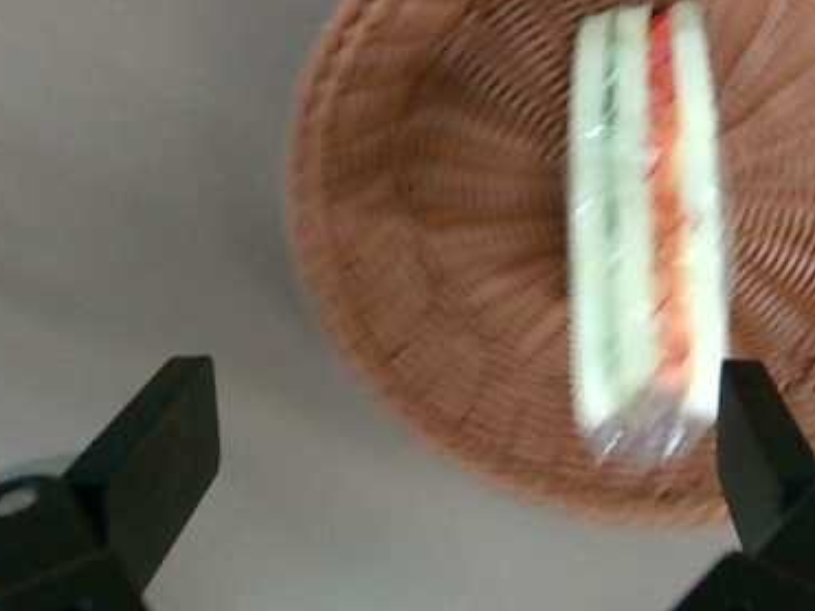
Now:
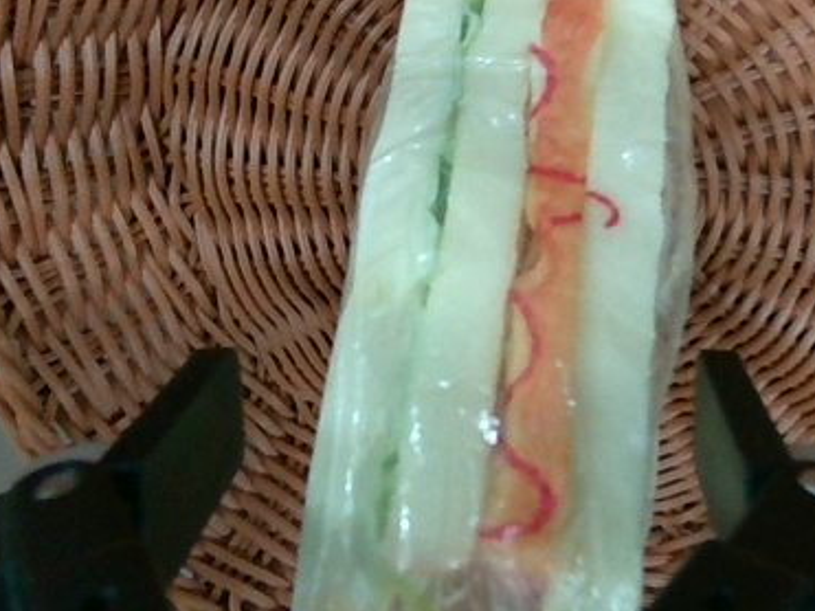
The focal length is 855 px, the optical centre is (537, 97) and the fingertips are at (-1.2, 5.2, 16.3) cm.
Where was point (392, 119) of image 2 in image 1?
[581, 185]
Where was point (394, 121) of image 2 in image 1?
[582, 186]
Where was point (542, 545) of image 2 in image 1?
[682, 370]
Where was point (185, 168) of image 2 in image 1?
[420, 199]
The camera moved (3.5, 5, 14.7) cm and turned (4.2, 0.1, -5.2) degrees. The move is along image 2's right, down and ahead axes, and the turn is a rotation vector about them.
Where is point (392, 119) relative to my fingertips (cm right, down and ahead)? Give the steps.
Match in image 1: (581, 185)
Lens distortion: small
Without the rotation = (581, 185) rotated by (-4.2, -0.1, 5.2) degrees = (569, 252)
Shift in x = 569 - 392 = 177 px
Pixels from centre = 569 - 537 = 32 px
Depth = (focal length * move right - pixels from centre * move ahead) / shift = (855 * 3.5 - 32 * 14.7) / 177 = (2992.5 - 470.4) / 177 = 2522.1 / 177 = 14.2 cm
Right of the camera = (x - centre x) * depth / focal length = (392 - 537) * 14.2 / 855 = -2.4 cm
Down from the camera = (y - centre y) * depth / focal length = (119 - 97) * 14.2 / 855 = 0.4 cm
From the fingertips = (right, down, depth) - fingertips = (-2.4, 0.4, 14.2) - (-1.2, 5.2, 16.3) = (-1.2, -4.8, -2.1) cm
Between the fingers? no
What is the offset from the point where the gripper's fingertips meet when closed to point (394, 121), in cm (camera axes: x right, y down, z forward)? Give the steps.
Match in image 1: (582, 186)
Lens distortion: small
Without the rotation = (582, 186) rotated by (-4.2, -0.1, 5.2) degrees = (570, 254)
Shift in x = 570 - 394 = 176 px
Pixels from centre = 570 - 537 = 33 px
Depth = (focal length * move right - pixels from centre * move ahead) / shift = (855 * 3.5 - 33 * 14.7) / 176 = (2992.5 - 485.1) / 176 = 2507.4 / 176 = 14.2 cm
Right of the camera = (x - centre x) * depth / focal length = (394 - 537) * 14.2 / 855 = -2.4 cm
Down from the camera = (y - centre y) * depth / focal length = (121 - 97) * 14.2 / 855 = 0.4 cm
From the fingertips = (right, down, depth) - fingertips = (-2.4, 0.4, 14.2) - (-1.2, 5.2, 16.3) = (-1.2, -4.8, -2.1) cm
Between the fingers? no
